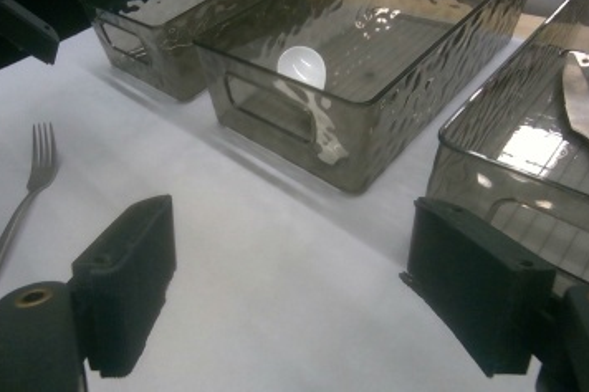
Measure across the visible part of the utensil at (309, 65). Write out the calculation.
Actual size ≈ 4.2 cm
Opposite edges: (282, 55), (325, 72)
Size in the image = √((325 - 282)² + (72 - 55)²) = 46 px
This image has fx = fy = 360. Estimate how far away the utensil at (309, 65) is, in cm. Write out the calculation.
Distance = focal length × actual size / size in the image = 360 × 4.2 / 46 = 32.9 cm
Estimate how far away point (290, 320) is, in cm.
19.7
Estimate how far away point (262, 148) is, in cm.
29.0
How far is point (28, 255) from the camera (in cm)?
25.3
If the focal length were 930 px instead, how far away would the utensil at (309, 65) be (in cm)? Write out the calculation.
Distance = focal length × actual size / size in the image = 930 × 4.2 / 46 = 84.9 cm
